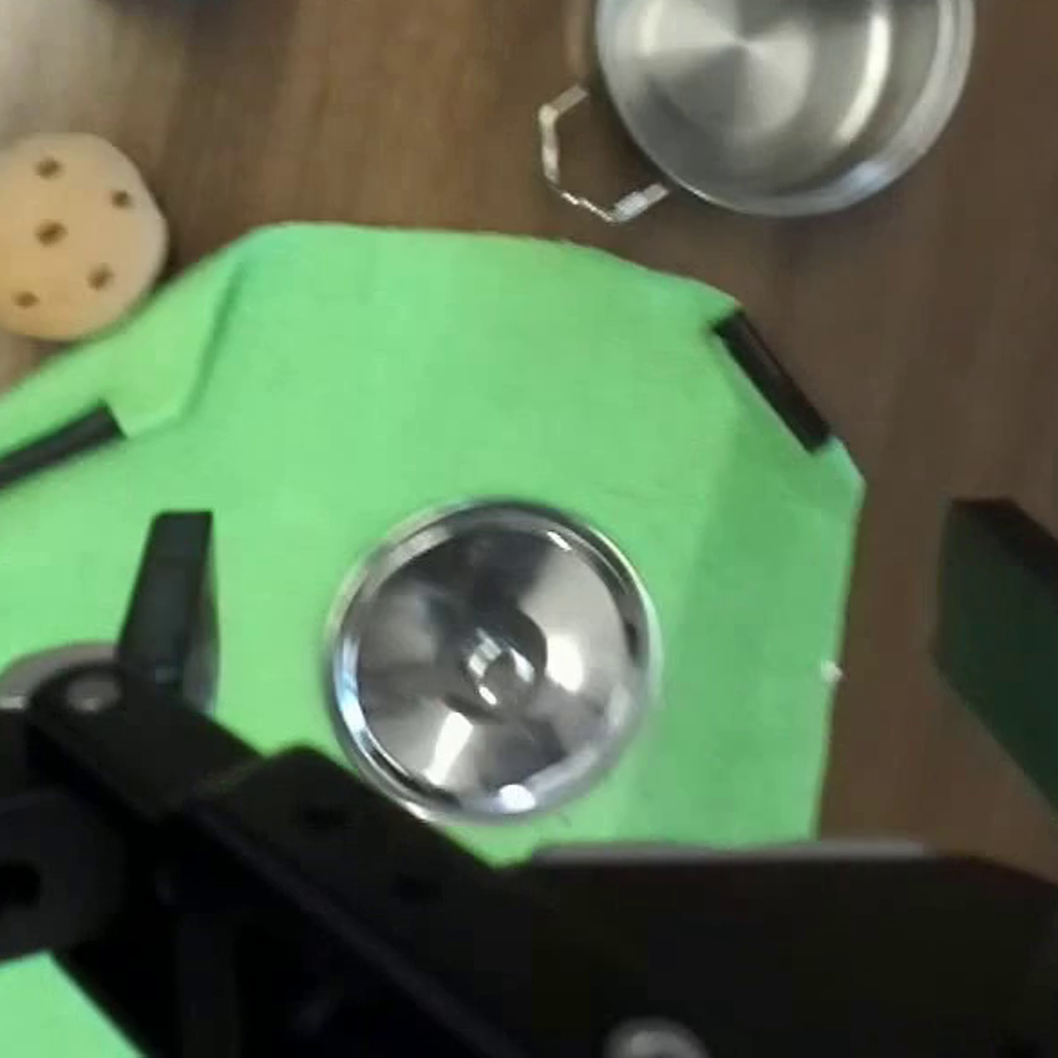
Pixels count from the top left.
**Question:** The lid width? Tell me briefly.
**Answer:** roughly 9.4 centimetres

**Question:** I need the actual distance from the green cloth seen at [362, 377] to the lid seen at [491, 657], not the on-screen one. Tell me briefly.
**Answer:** Somewhere around 8.9 centimetres.

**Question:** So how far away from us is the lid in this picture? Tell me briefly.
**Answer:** The lid sits about 38.3 centimetres away.

